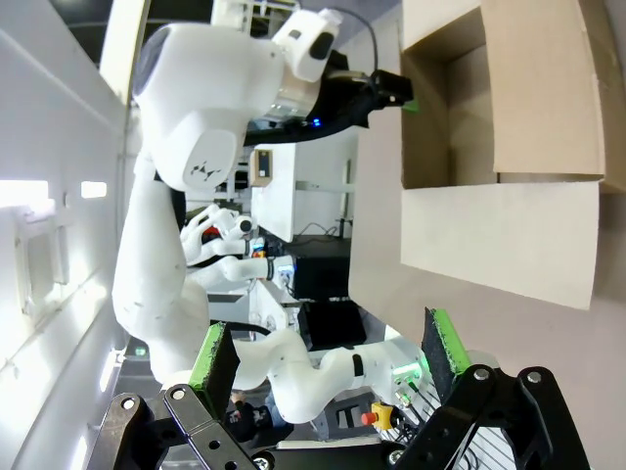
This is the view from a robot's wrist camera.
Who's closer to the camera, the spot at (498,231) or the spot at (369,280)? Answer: spot at (498,231)
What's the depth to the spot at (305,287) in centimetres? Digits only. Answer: 194.4
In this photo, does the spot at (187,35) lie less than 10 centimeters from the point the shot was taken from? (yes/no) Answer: no
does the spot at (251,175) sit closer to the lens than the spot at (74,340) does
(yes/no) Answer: yes
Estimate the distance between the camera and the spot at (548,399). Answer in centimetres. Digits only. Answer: 8.2
